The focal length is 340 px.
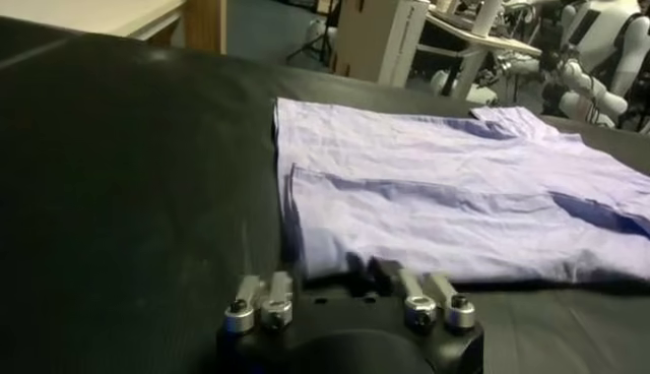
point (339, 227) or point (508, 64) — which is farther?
point (508, 64)

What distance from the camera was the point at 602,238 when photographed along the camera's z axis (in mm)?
321

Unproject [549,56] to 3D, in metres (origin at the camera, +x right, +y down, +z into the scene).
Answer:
(1.038, -0.605, 1.525)

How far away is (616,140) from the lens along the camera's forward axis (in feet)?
1.97

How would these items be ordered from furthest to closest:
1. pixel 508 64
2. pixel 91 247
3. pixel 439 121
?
pixel 508 64 > pixel 439 121 > pixel 91 247

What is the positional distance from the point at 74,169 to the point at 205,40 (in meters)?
0.87

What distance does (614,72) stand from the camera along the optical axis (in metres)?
1.66

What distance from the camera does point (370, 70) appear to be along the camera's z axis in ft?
4.23

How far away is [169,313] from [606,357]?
28.4 cm

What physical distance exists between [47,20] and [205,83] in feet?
1.12

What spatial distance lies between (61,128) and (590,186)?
0.60 meters

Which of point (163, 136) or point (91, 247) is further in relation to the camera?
point (163, 136)

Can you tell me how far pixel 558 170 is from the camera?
0.45m

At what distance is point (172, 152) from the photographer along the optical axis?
0.31 metres

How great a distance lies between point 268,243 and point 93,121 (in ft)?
0.74

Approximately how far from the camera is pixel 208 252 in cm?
22.6

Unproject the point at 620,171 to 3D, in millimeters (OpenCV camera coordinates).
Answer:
(432, -24, 484)

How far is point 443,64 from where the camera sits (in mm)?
3678

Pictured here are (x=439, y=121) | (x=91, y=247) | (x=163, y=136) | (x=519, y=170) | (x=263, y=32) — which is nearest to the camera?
(x=91, y=247)

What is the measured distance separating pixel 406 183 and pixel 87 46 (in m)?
0.47

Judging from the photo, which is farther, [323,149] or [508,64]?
[508,64]

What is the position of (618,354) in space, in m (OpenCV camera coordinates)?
(0.201, 0.114, 0.227)

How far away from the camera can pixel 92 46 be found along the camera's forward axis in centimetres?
46.6
